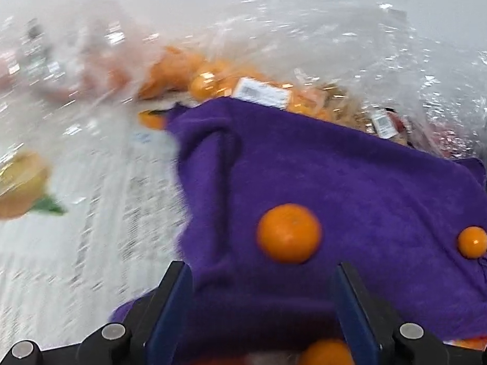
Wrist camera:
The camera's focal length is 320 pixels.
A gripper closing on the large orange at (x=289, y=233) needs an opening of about 42 mm.
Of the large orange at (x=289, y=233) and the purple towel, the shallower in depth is the large orange.
